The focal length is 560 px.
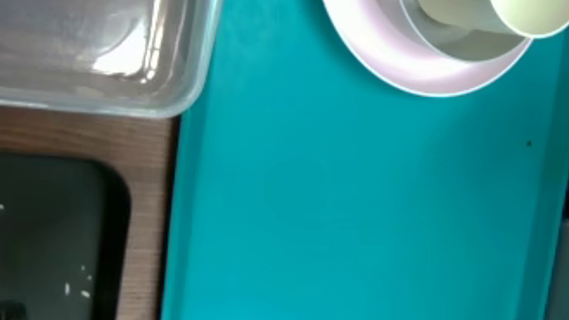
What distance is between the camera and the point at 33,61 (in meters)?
0.306

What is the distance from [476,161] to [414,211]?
0.205 feet

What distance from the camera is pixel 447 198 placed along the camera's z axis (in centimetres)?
41.1

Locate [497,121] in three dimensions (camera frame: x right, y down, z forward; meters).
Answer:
(0.160, -0.029, 0.416)

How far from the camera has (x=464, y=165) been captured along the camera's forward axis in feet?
1.351

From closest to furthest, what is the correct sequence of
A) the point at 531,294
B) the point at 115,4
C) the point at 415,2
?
the point at 115,4 → the point at 415,2 → the point at 531,294

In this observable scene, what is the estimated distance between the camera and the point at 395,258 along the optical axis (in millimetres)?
405

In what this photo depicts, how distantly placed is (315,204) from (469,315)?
0.542ft

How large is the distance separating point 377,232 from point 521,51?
0.537ft

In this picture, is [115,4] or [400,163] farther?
[400,163]

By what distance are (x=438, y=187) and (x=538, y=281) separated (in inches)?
4.81

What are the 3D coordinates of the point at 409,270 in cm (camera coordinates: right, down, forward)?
(9.1, 8.0, 41.1)

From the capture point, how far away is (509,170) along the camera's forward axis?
0.427m

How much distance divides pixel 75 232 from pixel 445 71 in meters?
0.258

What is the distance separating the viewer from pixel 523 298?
1.475ft

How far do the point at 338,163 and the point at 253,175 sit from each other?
0.193ft

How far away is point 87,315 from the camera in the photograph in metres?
0.337

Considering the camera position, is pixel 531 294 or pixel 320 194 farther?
pixel 531 294

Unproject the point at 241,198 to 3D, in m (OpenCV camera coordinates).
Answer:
(-0.027, 0.024, 0.358)

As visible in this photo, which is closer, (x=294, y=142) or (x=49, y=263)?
(x=49, y=263)

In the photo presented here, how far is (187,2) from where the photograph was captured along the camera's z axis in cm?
32.4

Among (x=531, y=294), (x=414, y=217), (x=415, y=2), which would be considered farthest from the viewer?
(x=531, y=294)

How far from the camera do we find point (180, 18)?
32.6cm
